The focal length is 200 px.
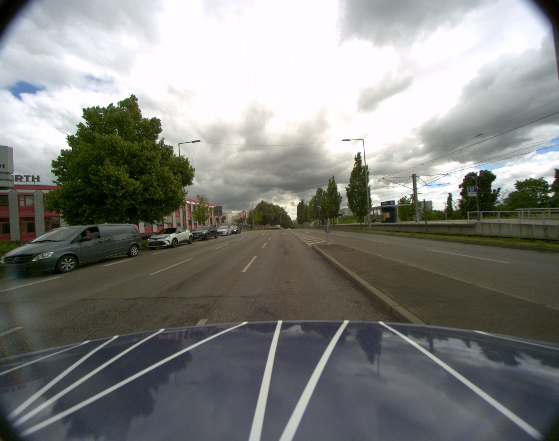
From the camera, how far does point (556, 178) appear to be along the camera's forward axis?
29.7 metres

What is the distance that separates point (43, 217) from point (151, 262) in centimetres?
2936

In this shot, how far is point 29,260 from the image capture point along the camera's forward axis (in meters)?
6.72

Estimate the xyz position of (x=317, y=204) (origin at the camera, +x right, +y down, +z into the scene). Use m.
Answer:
(8.91, -4.48, 47.34)

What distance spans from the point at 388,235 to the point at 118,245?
763 inches

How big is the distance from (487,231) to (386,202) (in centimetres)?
1661

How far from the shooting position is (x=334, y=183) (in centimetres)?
3675

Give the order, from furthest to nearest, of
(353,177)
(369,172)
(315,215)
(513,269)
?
(315,215)
(353,177)
(369,172)
(513,269)

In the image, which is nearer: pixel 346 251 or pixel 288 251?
pixel 346 251

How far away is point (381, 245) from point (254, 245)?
28.1 ft

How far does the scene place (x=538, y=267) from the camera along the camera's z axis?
600cm

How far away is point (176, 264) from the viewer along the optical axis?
28.0ft

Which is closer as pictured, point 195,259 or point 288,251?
point 195,259

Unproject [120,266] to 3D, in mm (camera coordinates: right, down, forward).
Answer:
(-6932, 1896, 8516)

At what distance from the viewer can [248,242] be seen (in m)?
17.1

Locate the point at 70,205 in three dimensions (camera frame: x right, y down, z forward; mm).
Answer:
(-13492, -1109, 12595)

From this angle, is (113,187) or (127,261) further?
(113,187)

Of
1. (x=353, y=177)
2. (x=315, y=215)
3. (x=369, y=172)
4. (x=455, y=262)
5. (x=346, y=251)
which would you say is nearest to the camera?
(x=455, y=262)

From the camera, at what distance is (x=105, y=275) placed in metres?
7.09

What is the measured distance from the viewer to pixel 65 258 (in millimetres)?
7288

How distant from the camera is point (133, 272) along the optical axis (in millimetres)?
7191

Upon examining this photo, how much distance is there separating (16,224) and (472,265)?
141ft

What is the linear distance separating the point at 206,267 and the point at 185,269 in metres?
0.77
